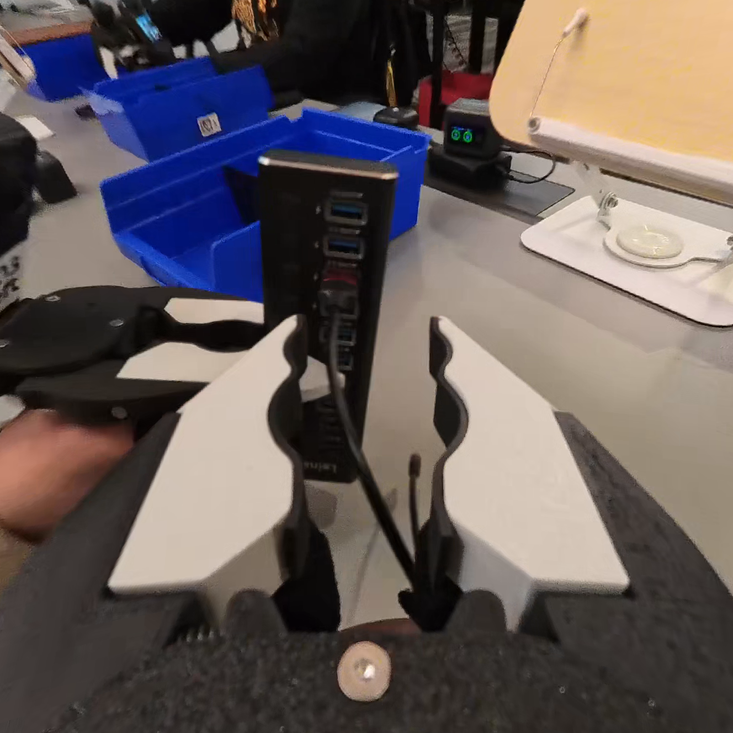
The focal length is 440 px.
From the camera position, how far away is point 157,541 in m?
0.068

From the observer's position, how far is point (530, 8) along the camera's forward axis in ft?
1.320

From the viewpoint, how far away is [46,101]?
1.212 metres

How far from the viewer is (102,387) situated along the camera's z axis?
173 millimetres

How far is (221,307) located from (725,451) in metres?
0.337

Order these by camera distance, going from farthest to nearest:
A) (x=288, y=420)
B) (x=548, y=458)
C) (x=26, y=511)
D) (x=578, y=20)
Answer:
1. (x=578, y=20)
2. (x=26, y=511)
3. (x=288, y=420)
4. (x=548, y=458)

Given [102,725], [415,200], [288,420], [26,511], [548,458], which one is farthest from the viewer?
[415,200]

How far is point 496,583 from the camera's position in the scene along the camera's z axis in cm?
6.6

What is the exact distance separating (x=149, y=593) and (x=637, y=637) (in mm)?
65

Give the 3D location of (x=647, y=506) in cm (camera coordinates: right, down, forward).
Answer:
(4.6, 2.3, 7.2)

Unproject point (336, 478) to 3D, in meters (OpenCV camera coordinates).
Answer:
(-0.016, 0.060, 0.239)

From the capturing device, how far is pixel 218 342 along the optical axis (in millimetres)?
228

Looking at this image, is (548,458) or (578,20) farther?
(578,20)

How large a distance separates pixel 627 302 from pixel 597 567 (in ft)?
1.379

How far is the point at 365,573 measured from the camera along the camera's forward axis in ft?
0.857

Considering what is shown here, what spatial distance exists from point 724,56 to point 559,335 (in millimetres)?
224

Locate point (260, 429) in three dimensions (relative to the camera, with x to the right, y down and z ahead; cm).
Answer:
(-2.1, 1.3, 8.9)

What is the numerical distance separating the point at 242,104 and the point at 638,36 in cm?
74.7

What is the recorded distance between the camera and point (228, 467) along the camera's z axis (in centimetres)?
8.0

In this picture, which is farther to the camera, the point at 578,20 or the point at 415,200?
the point at 415,200

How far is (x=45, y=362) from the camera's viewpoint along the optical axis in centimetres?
17.7

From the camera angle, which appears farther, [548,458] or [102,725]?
[548,458]

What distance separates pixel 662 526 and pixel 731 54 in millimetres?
399
